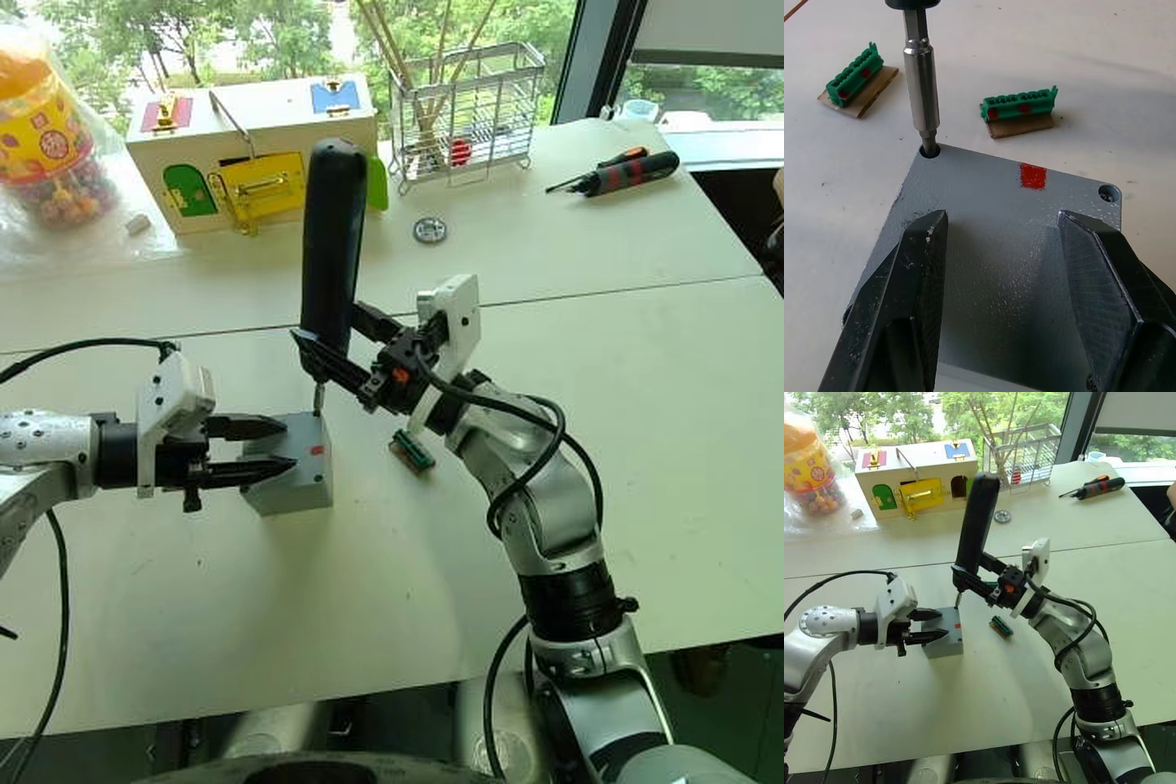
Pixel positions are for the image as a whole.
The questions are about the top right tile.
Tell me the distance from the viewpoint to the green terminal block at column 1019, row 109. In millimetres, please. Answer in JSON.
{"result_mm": 196}
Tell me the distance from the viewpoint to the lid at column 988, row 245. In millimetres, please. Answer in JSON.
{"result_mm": 96}
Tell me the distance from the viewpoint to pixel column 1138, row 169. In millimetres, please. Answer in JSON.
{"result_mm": 197}
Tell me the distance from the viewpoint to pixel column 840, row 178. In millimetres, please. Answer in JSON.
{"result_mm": 173}
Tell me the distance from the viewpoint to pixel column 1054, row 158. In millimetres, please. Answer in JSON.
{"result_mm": 196}
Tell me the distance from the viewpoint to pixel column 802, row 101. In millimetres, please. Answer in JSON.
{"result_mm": 200}
